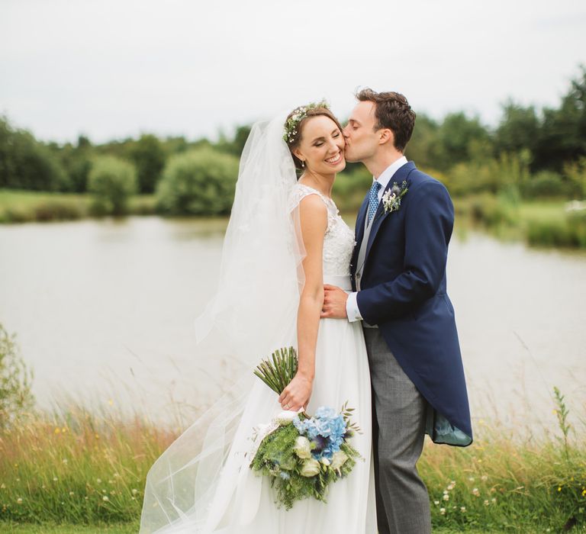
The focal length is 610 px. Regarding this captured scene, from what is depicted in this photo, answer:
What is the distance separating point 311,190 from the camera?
2.73m

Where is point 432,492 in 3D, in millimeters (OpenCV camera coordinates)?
(861, 1395, 3801)

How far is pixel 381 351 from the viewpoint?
2754 mm

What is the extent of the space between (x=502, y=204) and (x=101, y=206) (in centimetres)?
2398

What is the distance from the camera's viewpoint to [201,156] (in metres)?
36.9

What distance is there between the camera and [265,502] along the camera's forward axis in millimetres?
2623

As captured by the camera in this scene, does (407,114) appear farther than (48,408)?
No

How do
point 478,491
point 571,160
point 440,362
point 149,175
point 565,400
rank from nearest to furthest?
point 440,362, point 478,491, point 565,400, point 571,160, point 149,175

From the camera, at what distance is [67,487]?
3.92 m

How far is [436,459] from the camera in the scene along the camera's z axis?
4.04 m

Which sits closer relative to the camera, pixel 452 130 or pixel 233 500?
pixel 233 500

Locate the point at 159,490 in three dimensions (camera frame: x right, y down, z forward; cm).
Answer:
(-68, 113, 311)

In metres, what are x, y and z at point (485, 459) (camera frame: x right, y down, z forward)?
(1.21, 1.21, 3.86)

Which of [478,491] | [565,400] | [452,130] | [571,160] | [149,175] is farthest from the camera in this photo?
[149,175]

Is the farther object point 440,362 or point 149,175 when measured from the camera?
point 149,175

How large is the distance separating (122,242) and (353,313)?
95.7ft

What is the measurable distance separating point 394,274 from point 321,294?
336mm

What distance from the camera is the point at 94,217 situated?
124 feet

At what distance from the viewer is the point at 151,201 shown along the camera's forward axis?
137ft

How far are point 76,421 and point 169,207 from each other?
1380 inches

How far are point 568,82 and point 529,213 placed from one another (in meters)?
5.56

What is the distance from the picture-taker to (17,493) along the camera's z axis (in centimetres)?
388

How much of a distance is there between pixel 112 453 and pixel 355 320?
2.29 meters
